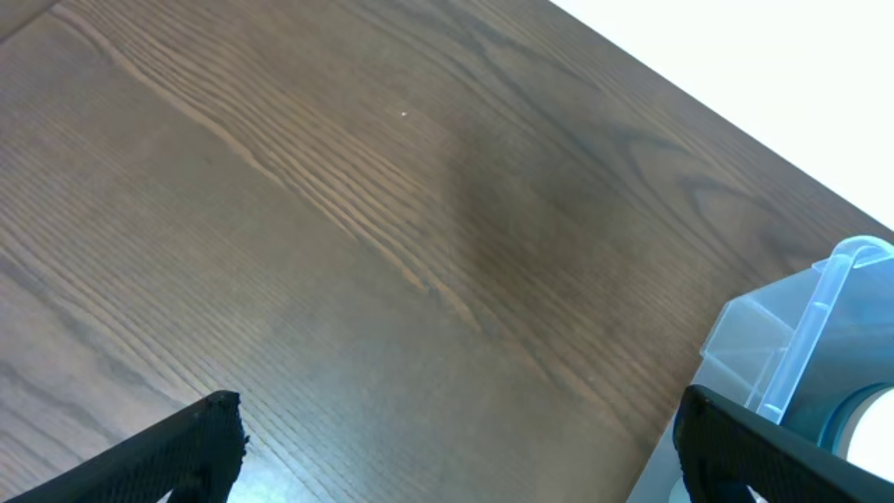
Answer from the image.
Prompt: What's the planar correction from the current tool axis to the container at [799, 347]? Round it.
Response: 23cm to the right and 11cm down.

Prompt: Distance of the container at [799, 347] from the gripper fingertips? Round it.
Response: 30cm.

